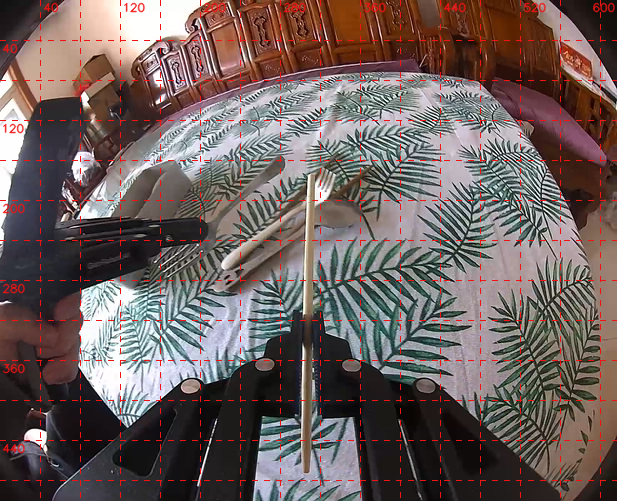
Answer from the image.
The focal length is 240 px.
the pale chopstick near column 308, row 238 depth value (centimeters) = 15
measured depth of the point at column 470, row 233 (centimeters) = 18
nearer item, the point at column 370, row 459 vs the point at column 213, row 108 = point at column 370, row 459
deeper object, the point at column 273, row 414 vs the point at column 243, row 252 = point at column 243, row 252
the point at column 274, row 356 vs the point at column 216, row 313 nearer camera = point at column 274, row 356
